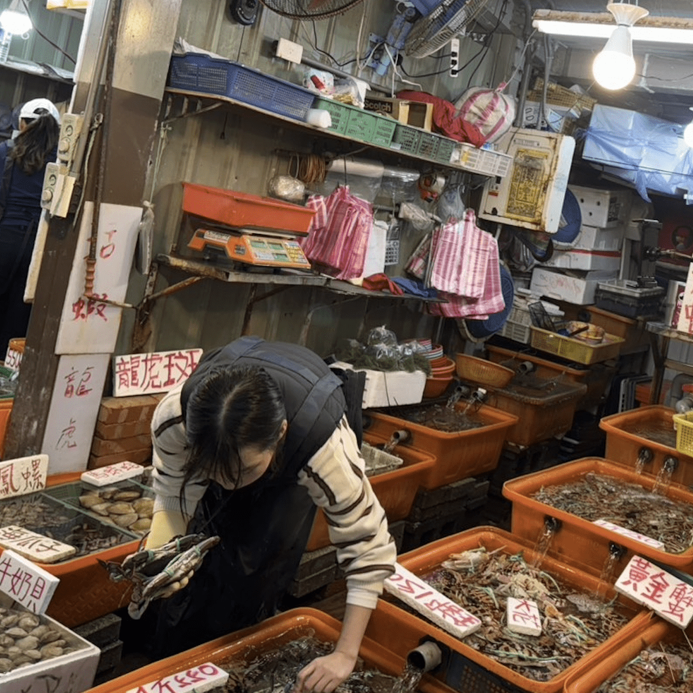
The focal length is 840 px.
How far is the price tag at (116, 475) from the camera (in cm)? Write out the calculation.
Opposite edges: (83, 482), (142, 465)
Actual size ≈ 27.4 cm
Size in the image = √((142 - 83)² + (482 - 465)²) = 61 px
Distance from the camera = focal length · actual size / size in the image = 840 · 27.4 / 61 = 377.3 cm
